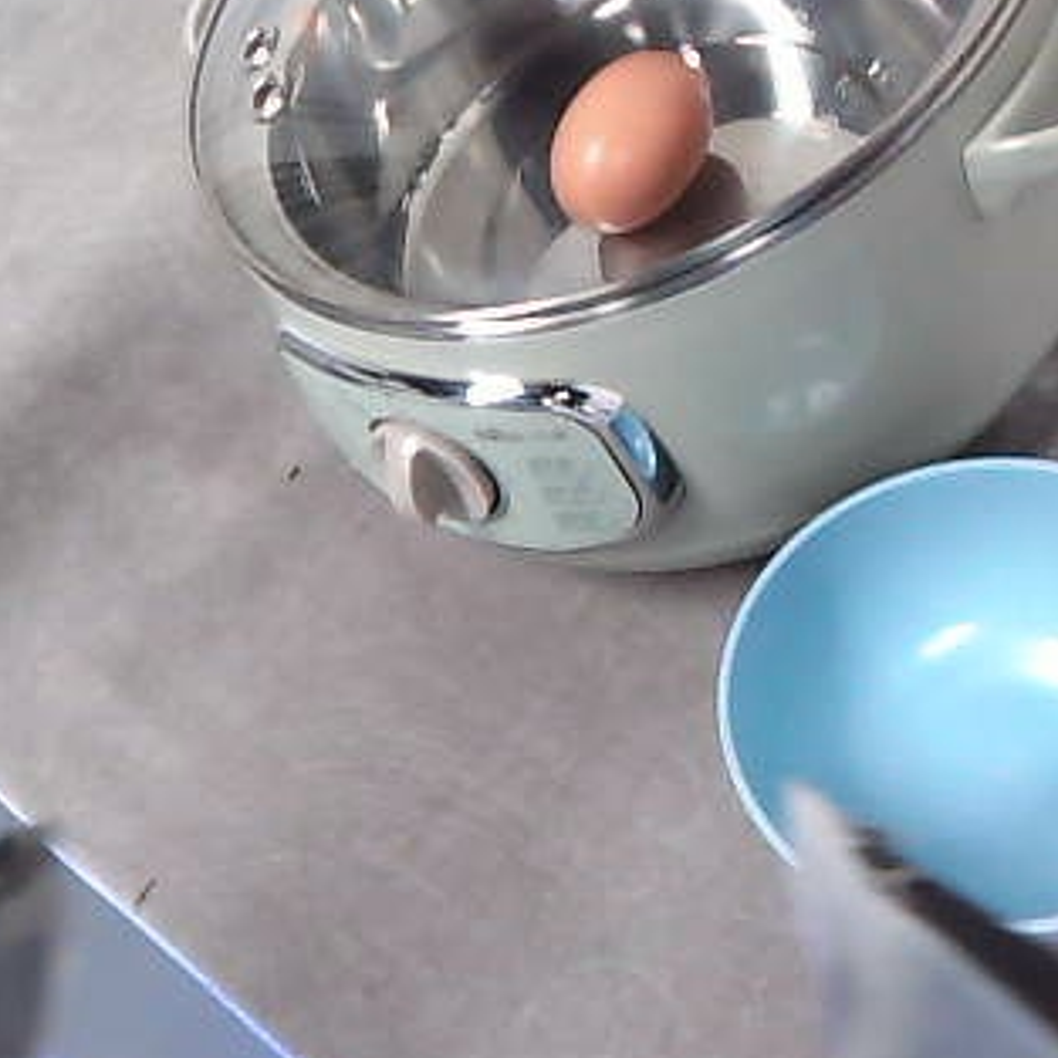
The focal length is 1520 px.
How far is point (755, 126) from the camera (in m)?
0.500
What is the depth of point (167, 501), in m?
0.569
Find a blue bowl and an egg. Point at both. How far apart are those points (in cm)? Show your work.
Blue bowl: at (1005, 654), depth ≈ 39.4 cm
Egg: at (630, 143), depth ≈ 44.1 cm
Gap in the image plane ≈ 17.1 cm
Depth gap = 44.1 - 39.4 = 4.7 cm
Distance = sqrt(gap in the image plane^2 + depth gap^2) = sqrt(17.1^2 + 4.7^2) = 17.7 cm
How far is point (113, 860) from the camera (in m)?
0.497
